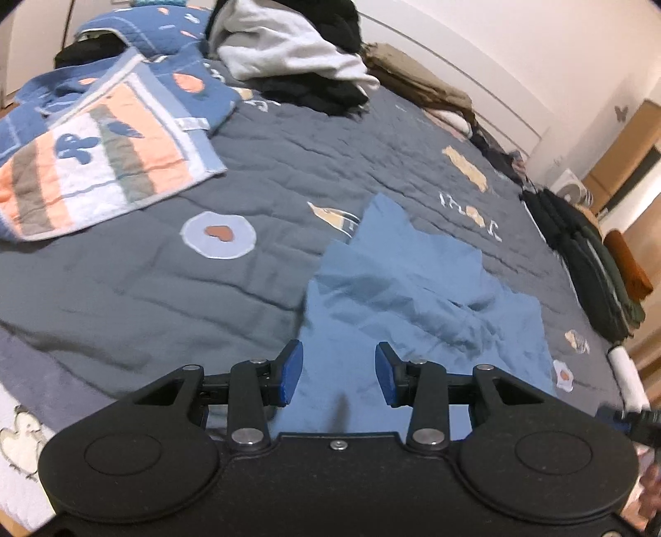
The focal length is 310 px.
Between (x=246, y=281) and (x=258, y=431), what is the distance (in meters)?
0.20

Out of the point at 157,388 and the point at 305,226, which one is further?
the point at 305,226

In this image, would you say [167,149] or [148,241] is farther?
[167,149]

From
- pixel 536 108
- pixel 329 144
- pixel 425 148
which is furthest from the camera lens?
pixel 536 108

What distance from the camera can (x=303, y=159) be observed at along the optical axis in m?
0.42

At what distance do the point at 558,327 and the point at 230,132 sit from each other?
2.302ft

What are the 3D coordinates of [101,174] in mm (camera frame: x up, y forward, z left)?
(97, 225, 234)

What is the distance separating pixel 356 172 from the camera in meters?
0.47

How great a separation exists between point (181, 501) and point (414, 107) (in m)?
1.50

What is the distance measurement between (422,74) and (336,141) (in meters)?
1.11

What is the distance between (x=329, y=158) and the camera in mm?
462

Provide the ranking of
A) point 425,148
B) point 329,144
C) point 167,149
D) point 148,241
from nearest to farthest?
point 148,241 → point 167,149 → point 329,144 → point 425,148

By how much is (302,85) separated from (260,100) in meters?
0.11

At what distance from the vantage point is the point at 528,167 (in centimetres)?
181.9

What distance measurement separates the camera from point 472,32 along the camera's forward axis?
1266 millimetres

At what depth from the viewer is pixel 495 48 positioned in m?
1.31

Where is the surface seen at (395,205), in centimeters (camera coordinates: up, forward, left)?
(9.6, 42.9, -7.9)

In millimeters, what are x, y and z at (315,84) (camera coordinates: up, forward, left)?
(406, 576, 51)

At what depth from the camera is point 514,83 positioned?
1419 millimetres

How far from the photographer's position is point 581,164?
1.74 meters

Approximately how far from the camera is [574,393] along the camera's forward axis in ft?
1.31

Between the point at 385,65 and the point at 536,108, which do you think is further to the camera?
the point at 536,108

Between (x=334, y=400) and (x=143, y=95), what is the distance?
17.46 inches
